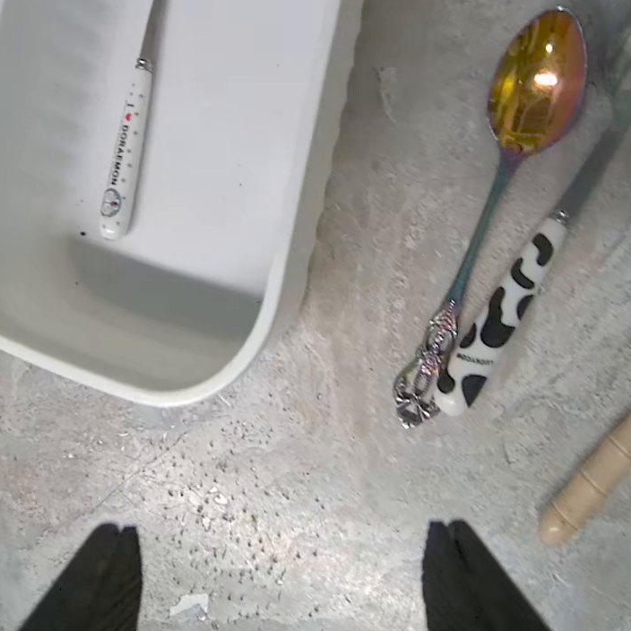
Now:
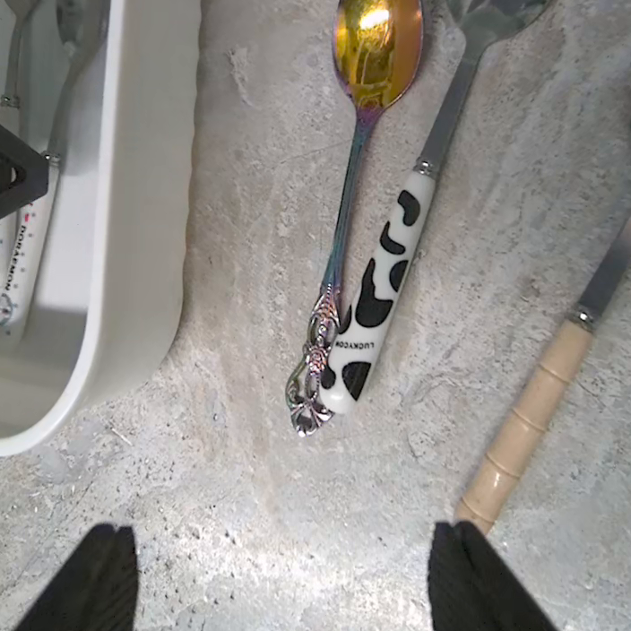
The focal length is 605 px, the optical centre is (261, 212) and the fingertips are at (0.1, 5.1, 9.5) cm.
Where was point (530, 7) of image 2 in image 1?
out of view
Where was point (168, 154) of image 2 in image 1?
[320, 157]
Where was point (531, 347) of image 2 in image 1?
[630, 388]
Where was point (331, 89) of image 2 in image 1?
[476, 125]
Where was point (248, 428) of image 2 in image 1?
[351, 411]
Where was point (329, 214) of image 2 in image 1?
[458, 238]
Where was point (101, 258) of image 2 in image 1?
[282, 250]
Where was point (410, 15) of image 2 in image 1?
[575, 83]
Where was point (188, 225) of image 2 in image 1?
[319, 220]
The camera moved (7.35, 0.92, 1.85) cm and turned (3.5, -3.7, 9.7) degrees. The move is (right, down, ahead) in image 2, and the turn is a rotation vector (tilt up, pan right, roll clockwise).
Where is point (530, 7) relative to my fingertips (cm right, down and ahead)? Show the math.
In image 1: out of view, so can't triangulate
Depth by eye: about 19.0 cm
Right of the camera: about 8.4 cm
Down from the camera: about -6.0 cm
From the fingertips = (right, down, depth) - fingertips = (8.4, -6.0, 19.0) - (0.1, 5.1, 9.5) = (8.3, -11.1, 9.5) cm
Between the fingers? no
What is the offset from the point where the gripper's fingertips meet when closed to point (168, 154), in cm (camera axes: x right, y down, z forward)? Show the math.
In image 1: (320, 157)
Lens distortion: small
Corrected for the turn = (320, 157) rotated by (-3.5, 3.7, -9.7) degrees = (352, 181)
Disparity in x = 352 - 168 = 184 px
Pixels from centre = 352 - 261 = 91 px
Depth = (focal length * move right - pixels from centre * move ahead) / disparity = (605 * 7.35 - 91 * 1.85) / 184 = (4446.75 - 168.35) / 184 = 4278.4 / 184 = 23.3 cm
Right of the camera = (x - centre x) * depth / focal length = (168 - 261) * 23.3 / 605 = -3.6 cm
Down from the camera = (y - centre y) * depth / focal length = (154 - 212) * 23.3 / 605 = -2.2 cm
From the fingertips = (right, down, depth) - fingertips = (-3.6, -2.2, 23.3) - (0.1, 5.1, 9.5) = (-3.7, -7.3, 13.8) cm
Between the fingers? no
